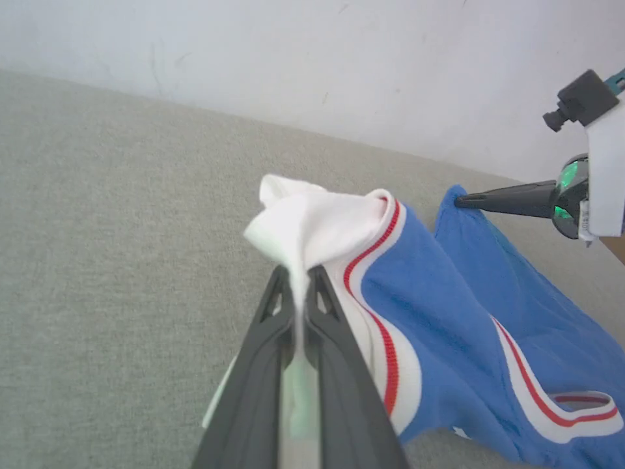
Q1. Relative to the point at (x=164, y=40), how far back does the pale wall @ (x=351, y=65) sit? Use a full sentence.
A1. Subtracting the depth of the point at (x=164, y=40) from that of the pale wall @ (x=351, y=65) gives 91mm.

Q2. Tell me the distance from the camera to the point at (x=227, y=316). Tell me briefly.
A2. The scene depth at the point at (x=227, y=316) is 195mm.

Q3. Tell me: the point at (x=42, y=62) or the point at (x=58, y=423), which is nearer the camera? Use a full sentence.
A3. Between the point at (x=42, y=62) and the point at (x=58, y=423), the one closer to the camera is the point at (x=58, y=423).

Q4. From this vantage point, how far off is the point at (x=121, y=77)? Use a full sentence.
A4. Along the camera's viewing axis, the point at (x=121, y=77) is 446mm out.

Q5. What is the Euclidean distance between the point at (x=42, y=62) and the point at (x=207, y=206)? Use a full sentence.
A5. The direct distance between the point at (x=42, y=62) and the point at (x=207, y=206) works out to 382mm.

